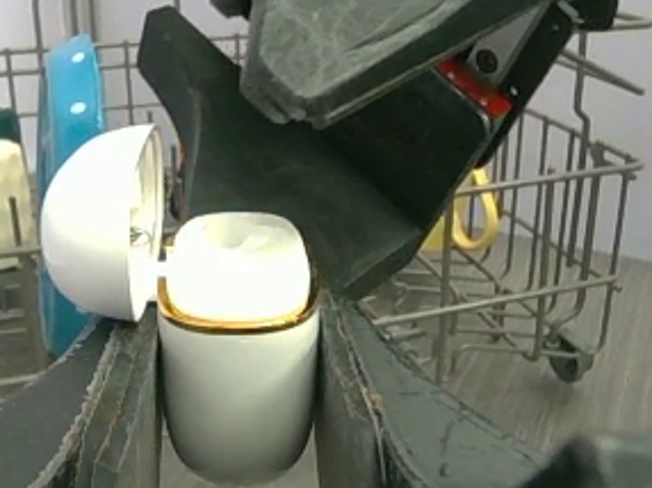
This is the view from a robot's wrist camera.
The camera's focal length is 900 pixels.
Input: How wide should I open the fingers to get around the hinged lid? [cm] A rough figure will do.
Output: About 2 cm.
Input: Distance from the hinged lid at pixel column 99, row 226 to the white charging case at pixel column 240, row 377? [cm] A rough figure will do.
Output: About 3 cm.
Input: depth from camera for the hinged lid
[cm] A rough figure will do.
Output: About 12 cm.
Input: At what distance from the camera does the white charging case appear? [cm] A rough figure will do.
Output: About 12 cm.
